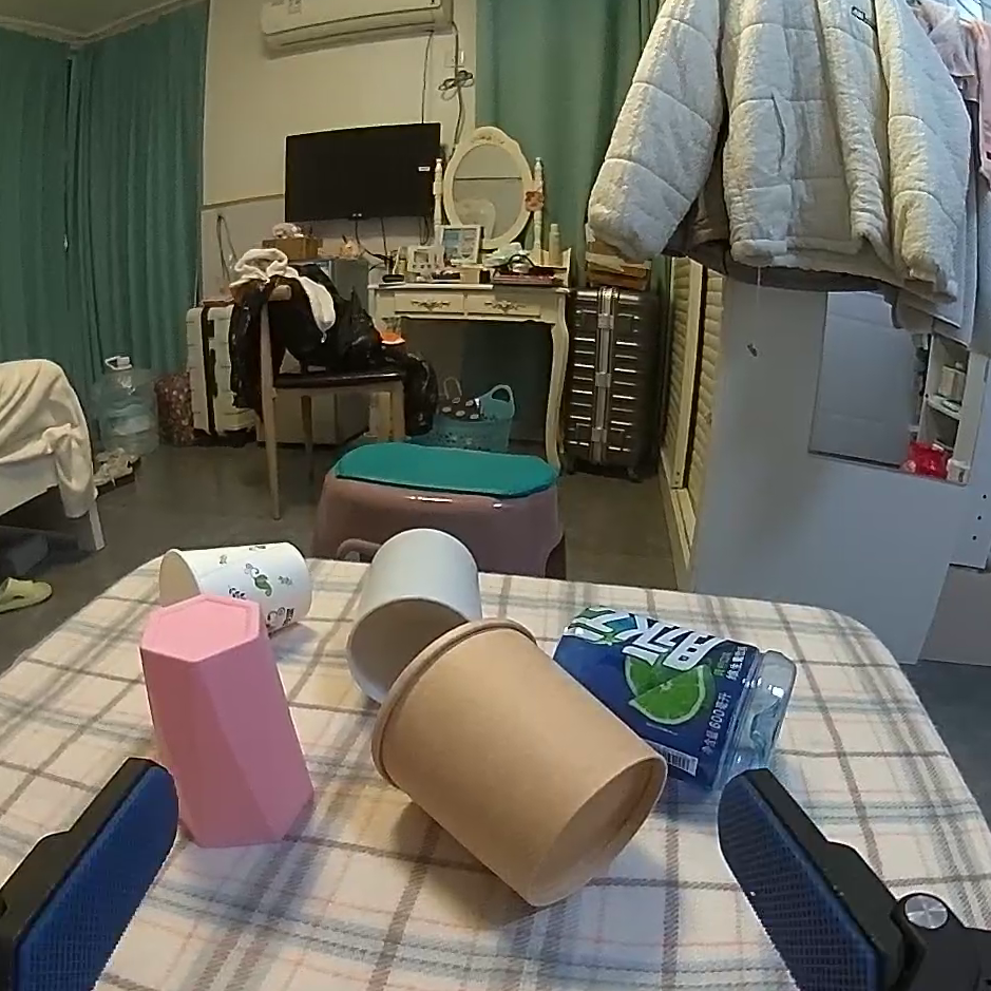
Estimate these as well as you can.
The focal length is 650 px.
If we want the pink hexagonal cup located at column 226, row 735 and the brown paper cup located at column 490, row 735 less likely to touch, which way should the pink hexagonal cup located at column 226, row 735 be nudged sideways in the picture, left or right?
Left
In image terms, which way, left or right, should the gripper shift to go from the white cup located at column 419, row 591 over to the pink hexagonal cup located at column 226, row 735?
Left
